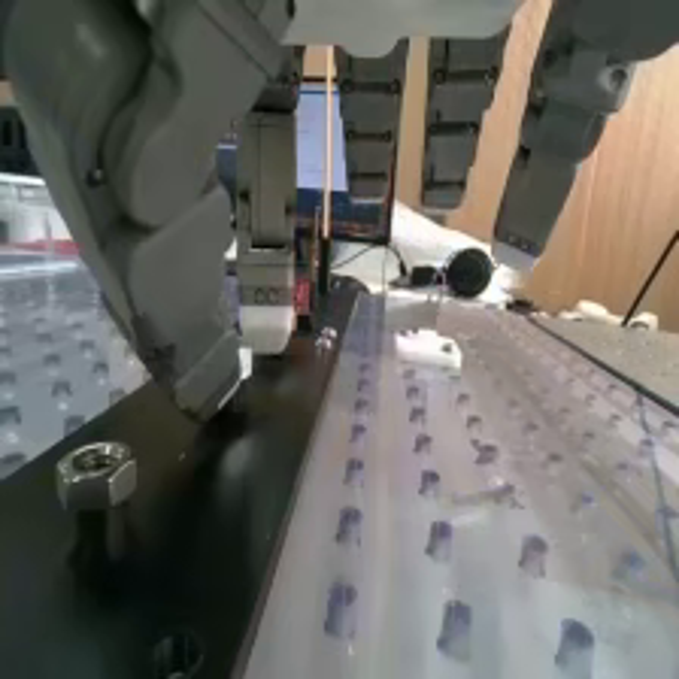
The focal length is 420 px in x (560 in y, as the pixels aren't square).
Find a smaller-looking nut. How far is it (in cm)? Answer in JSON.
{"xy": [92, 477], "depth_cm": 7.6}
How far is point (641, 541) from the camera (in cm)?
11.2
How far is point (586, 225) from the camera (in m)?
2.445
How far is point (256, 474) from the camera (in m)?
0.110
